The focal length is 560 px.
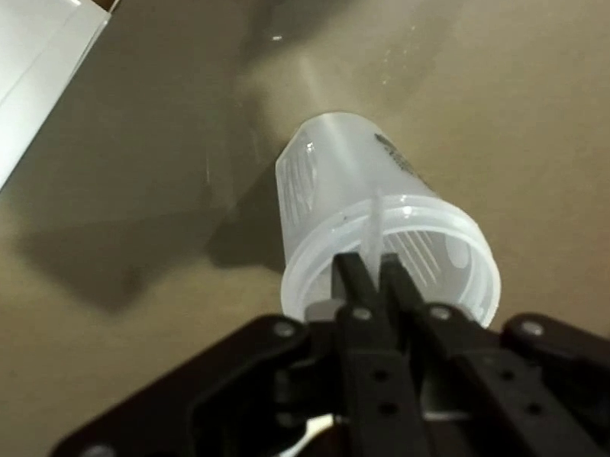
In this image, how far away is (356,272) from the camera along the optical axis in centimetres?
15.5

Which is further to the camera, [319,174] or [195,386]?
[319,174]

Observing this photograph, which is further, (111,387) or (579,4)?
(111,387)

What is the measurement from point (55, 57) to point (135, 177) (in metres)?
0.08

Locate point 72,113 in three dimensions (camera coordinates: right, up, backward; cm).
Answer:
(-12.9, 6.4, -30.5)

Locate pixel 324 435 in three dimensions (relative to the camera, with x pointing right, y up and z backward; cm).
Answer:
(0.3, -3.5, -9.4)

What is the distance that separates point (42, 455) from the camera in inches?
18.07

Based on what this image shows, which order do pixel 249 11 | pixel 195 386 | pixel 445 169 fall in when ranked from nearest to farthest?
1. pixel 195 386
2. pixel 249 11
3. pixel 445 169

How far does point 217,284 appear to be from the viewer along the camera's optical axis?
0.39 metres

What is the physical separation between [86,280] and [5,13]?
169mm

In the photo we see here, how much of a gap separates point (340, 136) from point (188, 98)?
89mm

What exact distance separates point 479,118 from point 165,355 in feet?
0.90

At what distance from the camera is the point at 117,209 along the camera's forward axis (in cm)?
34.1

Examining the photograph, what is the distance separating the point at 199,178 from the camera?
0.34 meters

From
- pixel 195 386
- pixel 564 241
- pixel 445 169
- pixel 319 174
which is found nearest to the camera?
pixel 195 386

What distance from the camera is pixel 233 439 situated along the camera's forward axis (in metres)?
0.11

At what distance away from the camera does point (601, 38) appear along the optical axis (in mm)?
325

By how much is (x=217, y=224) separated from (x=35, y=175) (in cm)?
11.3

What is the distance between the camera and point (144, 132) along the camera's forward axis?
0.32 meters

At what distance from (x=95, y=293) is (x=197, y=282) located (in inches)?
2.74

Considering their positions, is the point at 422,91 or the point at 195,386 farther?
the point at 422,91

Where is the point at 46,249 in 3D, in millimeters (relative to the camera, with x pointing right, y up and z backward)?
(-166, -14, -350)

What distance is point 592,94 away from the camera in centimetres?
34.3
